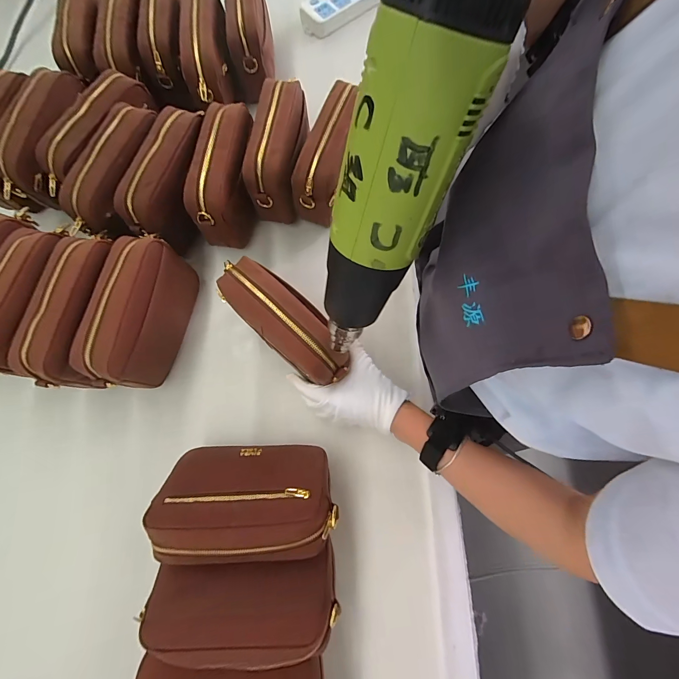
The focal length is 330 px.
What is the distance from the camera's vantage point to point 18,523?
57.7cm

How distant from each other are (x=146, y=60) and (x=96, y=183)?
0.765 feet

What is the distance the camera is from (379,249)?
234 millimetres

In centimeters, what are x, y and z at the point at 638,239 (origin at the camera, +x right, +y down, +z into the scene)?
(14.0, -4.7, 15.7)

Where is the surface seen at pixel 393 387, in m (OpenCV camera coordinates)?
(0.066, 0.059, 0.408)

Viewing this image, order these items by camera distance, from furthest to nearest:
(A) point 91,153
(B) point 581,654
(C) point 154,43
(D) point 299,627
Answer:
(B) point 581,654, (C) point 154,43, (A) point 91,153, (D) point 299,627

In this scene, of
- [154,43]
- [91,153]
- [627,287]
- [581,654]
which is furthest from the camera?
[581,654]

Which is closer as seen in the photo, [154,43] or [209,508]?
[209,508]

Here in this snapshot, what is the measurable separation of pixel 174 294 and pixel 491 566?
1245mm

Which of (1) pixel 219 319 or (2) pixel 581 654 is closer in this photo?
(1) pixel 219 319

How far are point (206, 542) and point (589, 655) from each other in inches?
97.55

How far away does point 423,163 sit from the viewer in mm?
190

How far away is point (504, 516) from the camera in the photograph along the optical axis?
32.4 centimetres

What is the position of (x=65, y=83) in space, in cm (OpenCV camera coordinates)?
(-39.5, -36.9, 48.3)

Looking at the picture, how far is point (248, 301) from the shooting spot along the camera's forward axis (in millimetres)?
402

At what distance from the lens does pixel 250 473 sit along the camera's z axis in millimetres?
385

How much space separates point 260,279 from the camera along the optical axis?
401 millimetres

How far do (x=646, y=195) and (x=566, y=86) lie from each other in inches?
3.21

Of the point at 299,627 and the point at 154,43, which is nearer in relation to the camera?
the point at 299,627

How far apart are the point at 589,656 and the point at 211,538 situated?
248.5cm

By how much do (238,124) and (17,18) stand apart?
736 mm

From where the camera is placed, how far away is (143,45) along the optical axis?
51.0 cm

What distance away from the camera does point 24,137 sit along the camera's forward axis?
469 millimetres
